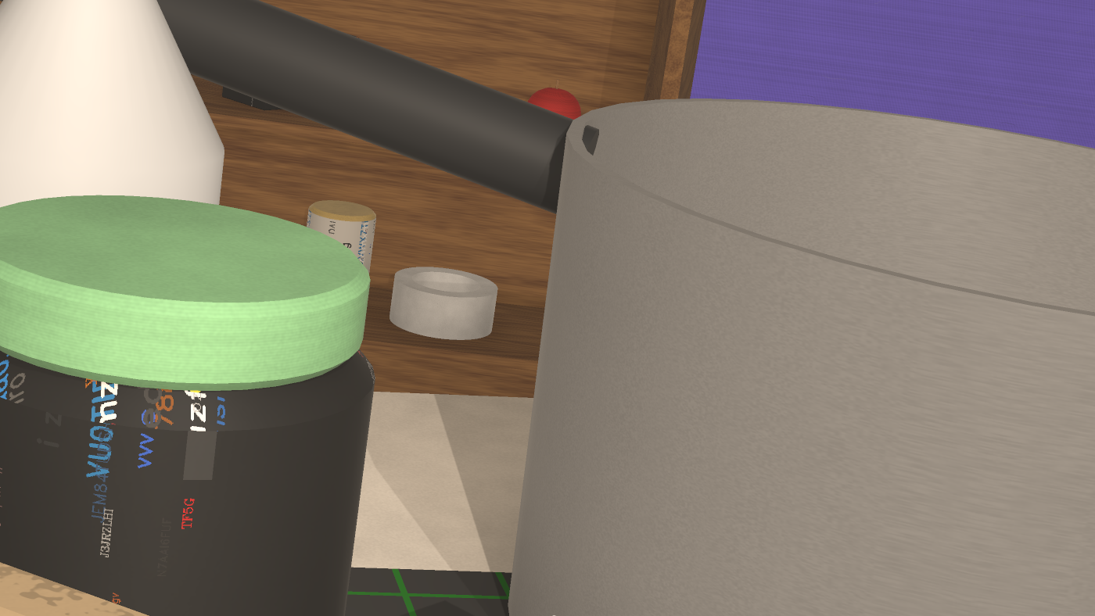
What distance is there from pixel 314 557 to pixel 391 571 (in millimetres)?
142

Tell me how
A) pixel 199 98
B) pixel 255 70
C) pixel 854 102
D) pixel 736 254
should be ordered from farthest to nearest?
pixel 854 102, pixel 255 70, pixel 199 98, pixel 736 254

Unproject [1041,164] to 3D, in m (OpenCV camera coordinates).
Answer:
(0.134, -0.039, 0.528)

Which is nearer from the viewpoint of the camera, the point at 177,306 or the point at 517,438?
the point at 177,306

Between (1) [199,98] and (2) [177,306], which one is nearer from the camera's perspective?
(2) [177,306]

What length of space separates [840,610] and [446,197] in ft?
6.164

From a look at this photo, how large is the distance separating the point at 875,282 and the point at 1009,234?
0.196m

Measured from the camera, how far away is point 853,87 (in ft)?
9.004

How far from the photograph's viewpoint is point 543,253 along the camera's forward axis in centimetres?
225.4

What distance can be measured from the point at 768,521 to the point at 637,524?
0.033 meters

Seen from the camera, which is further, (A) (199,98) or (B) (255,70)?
(B) (255,70)

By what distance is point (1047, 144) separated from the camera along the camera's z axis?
52.7 cm

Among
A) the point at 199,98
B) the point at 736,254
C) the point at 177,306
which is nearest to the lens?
the point at 177,306

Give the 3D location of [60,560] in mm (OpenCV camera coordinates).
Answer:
(-79, 41, 315)

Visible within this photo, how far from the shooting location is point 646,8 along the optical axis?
85.87 inches

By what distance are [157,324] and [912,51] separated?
252.0 centimetres

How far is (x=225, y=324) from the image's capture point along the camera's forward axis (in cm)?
31.0

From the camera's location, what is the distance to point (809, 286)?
0.357m

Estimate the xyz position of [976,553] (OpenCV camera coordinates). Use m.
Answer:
(0.078, 0.045, 0.356)

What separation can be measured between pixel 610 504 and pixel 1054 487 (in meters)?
0.093

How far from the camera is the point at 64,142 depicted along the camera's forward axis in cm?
37.1

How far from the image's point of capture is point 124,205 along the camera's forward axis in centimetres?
36.0

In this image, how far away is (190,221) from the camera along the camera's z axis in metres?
0.356
